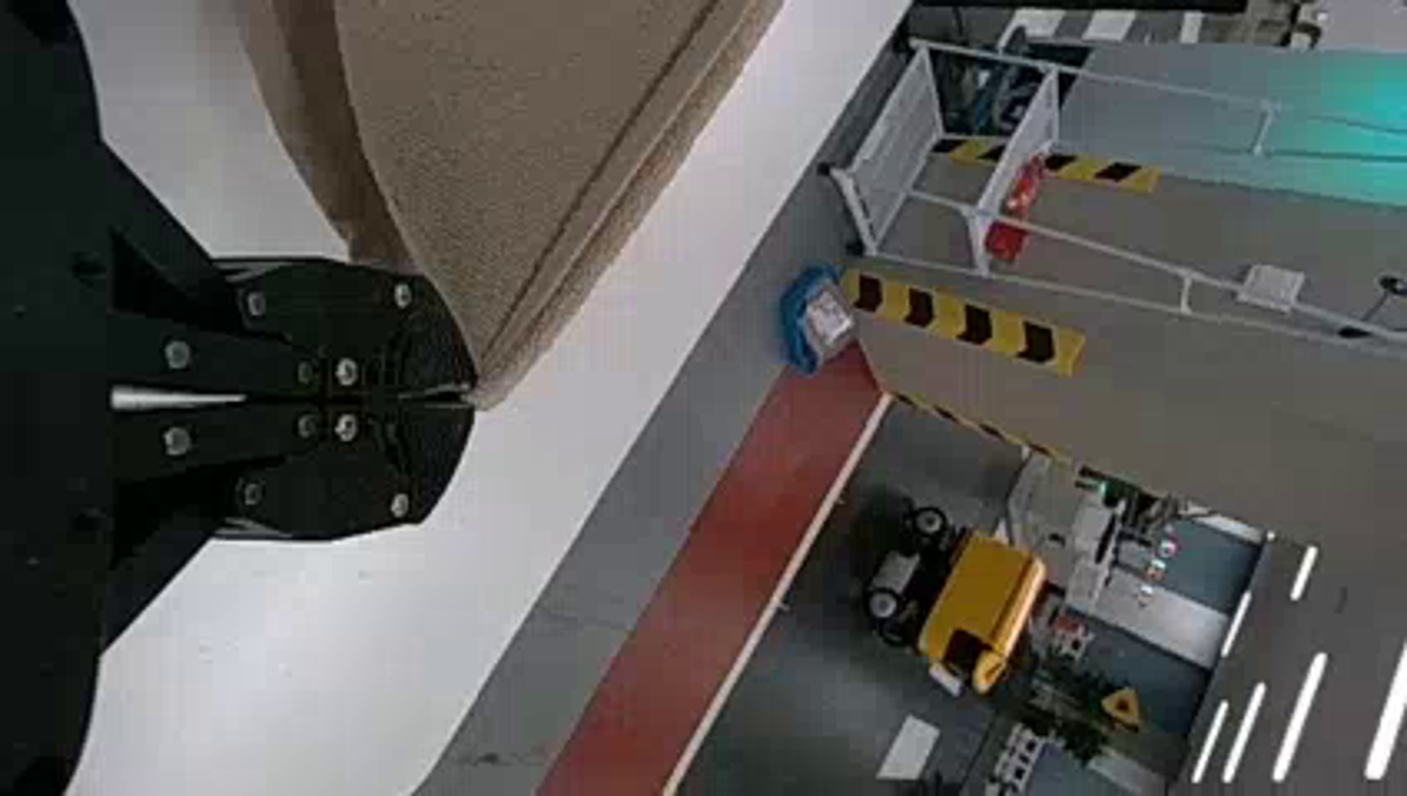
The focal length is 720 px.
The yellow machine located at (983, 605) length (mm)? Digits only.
726
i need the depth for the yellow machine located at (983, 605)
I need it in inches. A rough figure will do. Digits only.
146
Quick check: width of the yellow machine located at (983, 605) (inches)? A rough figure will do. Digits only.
17
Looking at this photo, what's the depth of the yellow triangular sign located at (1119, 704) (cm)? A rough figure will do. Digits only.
335
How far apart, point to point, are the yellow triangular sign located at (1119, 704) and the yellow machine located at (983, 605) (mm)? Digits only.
723
